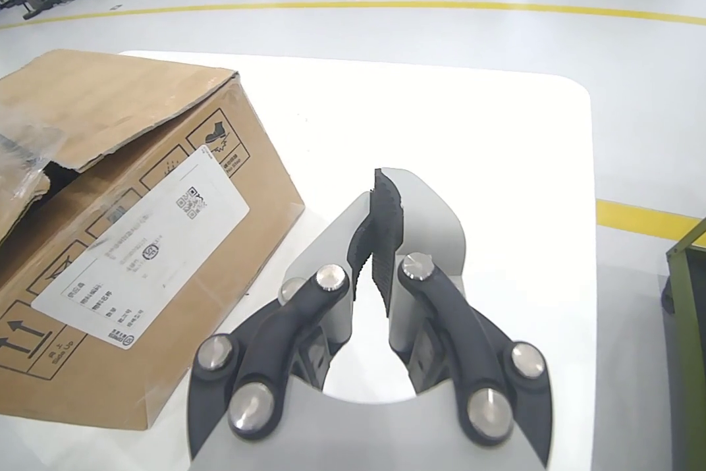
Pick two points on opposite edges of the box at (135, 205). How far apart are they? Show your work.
True size ≈ 29.9 cm
Opposite edges: (135, 58), (135, 428)
Size in pixels = 428 - 58 = 370 px
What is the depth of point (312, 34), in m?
1.99
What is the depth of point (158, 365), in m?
0.23
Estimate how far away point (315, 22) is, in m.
2.09
